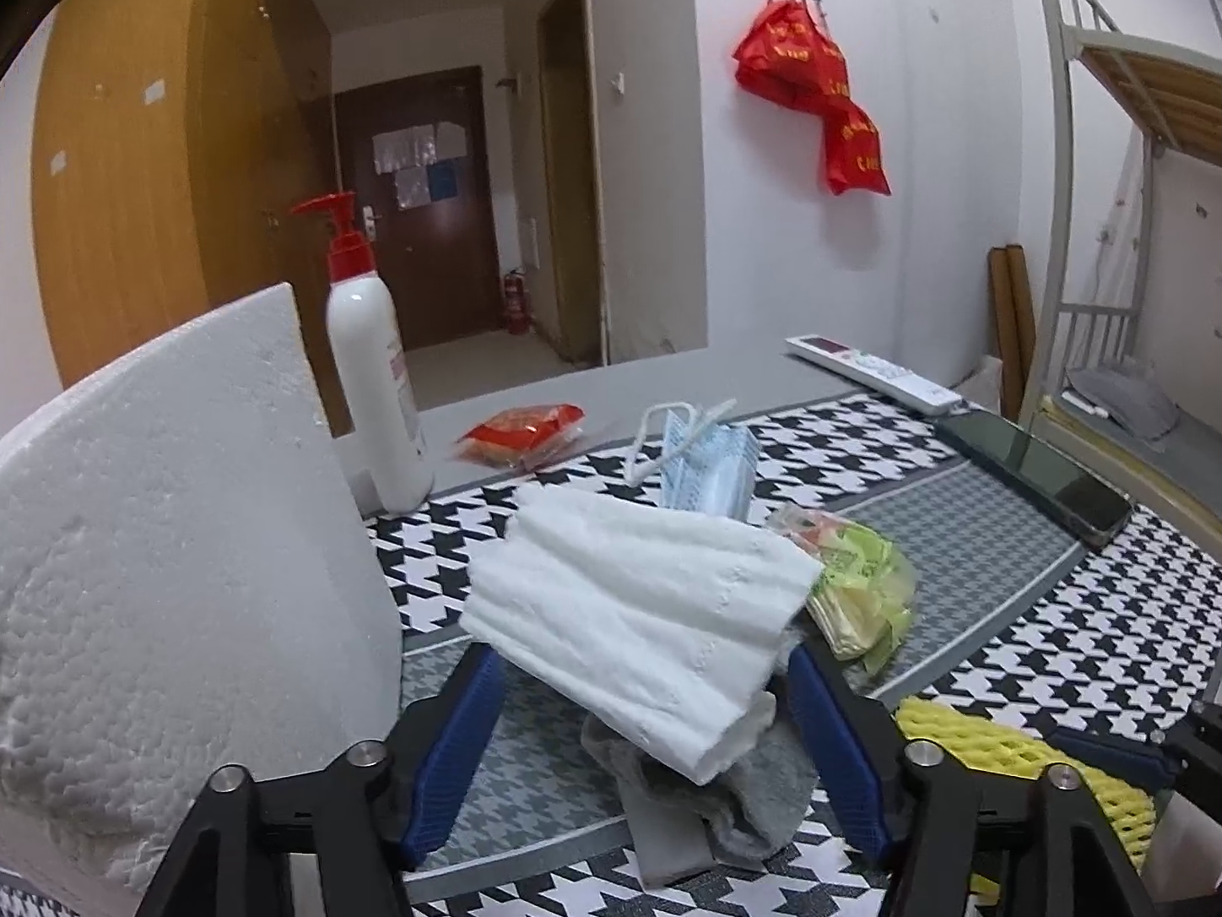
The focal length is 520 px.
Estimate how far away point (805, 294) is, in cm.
138.1
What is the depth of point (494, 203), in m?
3.075
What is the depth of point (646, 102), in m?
1.202
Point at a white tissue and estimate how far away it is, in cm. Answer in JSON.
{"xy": [656, 616], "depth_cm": 12.8}
